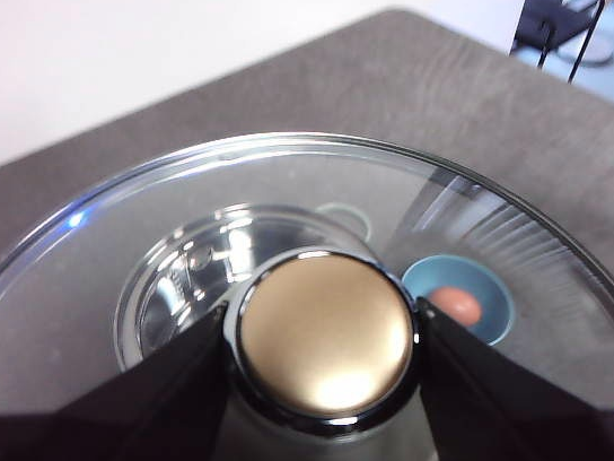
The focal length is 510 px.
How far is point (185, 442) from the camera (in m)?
0.094
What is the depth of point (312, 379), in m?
0.097
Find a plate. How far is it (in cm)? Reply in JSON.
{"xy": [484, 290], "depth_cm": 57.4}
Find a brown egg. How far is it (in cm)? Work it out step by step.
Position in the image: (455, 304)
Opposite edges: (436, 289), (480, 318)
Apparent size = √((480 − 436)² + (318 − 289)²) = 53 px
True size ≈ 5.6 cm
Distance from the camera = focal length × true size ÷ apparent size = 510 × 5.6 ÷ 53 = 53.9 cm
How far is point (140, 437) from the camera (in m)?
0.076
